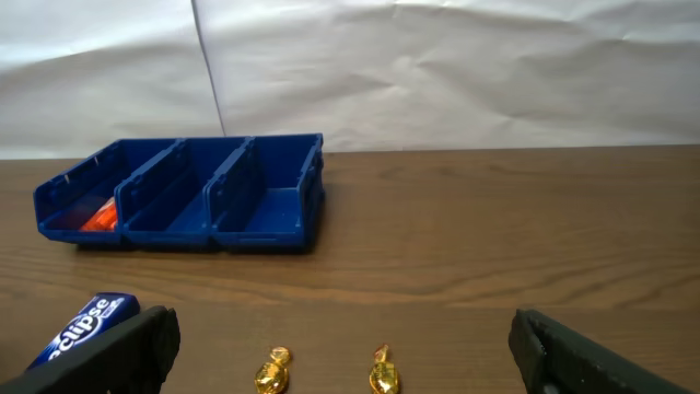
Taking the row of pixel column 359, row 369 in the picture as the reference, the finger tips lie above it.
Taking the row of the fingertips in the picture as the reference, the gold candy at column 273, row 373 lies below it.
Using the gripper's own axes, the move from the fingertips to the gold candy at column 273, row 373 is 5.5 cm to the left, 15.7 cm down and 9.2 cm forward.
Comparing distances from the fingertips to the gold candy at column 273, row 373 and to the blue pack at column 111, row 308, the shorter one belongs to the gold candy.
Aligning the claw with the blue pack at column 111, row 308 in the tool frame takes 20.3 cm to the left and 14.8 cm down.
